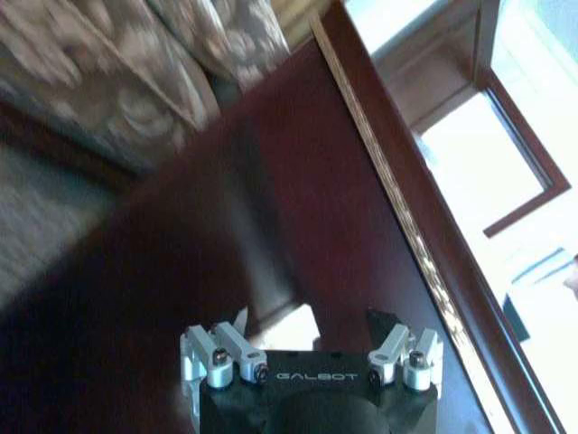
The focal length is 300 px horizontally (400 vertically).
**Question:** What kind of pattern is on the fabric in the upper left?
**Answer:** It has a swirling, leafy or floral pattern in light and dark brown tones.

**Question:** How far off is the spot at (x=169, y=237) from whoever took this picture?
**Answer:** 407 mm from the camera.

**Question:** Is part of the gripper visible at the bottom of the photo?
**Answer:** Yes, it is.

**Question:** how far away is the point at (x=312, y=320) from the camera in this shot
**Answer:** Approximately 323 mm.

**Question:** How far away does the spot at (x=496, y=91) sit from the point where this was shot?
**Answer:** Somewhere near 2419 mm.

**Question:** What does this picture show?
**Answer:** A tilted, blurry view past a robot gripper shows a dark reddish-brown wooden surface, with patterned fabric at the upper left and a bright area with brown frames on the right.

